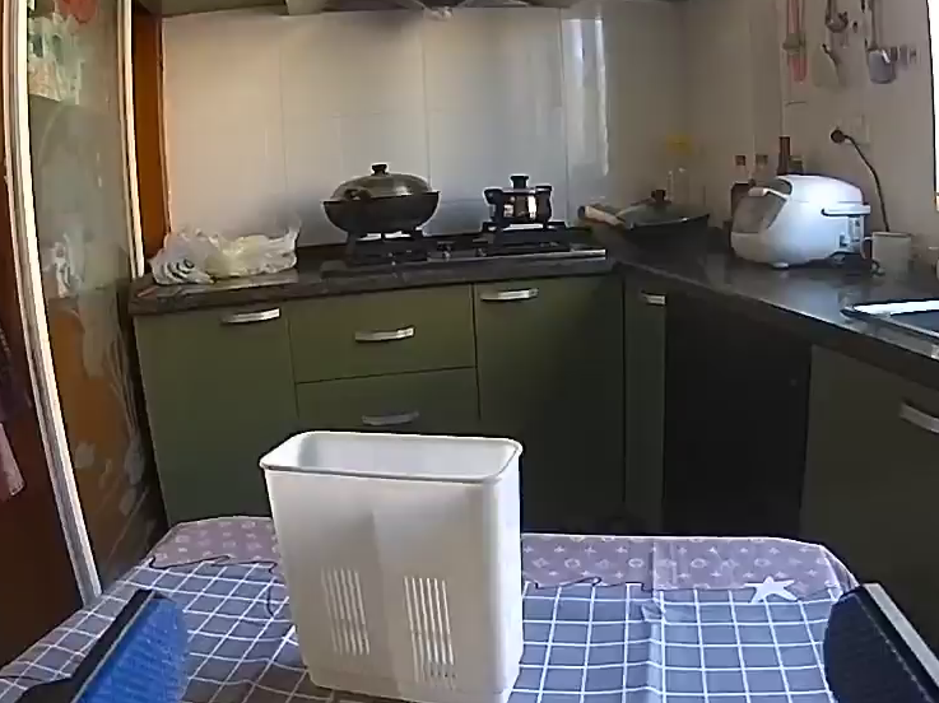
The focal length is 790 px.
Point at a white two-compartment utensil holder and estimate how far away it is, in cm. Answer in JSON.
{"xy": [400, 546], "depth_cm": 41.9}
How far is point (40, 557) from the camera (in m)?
1.369
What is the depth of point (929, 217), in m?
1.555
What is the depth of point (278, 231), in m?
2.328
